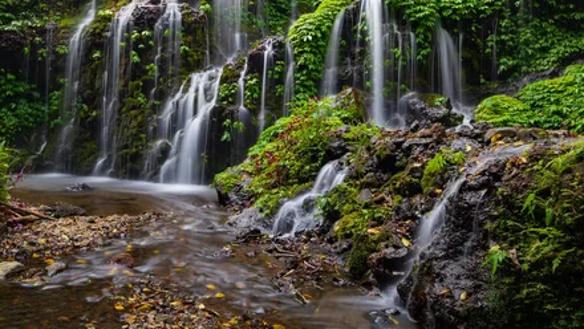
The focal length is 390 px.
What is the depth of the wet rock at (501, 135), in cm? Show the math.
Opposite edges: (484, 137), (516, 129)
True size ≈ 37.5 cm
Size in the image = √((516 − 484)² + (137 − 129)²) = 33 px
Depth = focal length × true size ÷ size in the image = 390 × 37.5 ÷ 33 = 443.2 cm
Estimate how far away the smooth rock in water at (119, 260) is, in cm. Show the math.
Opposite edges: (109, 258), (134, 265)
True size ≈ 28.9 cm
Size in the image = √((134 − 109)² + (265 − 258)²) = 26 px
Depth = focal length × true size ÷ size in the image = 390 × 28.9 ÷ 26 = 433.5 cm
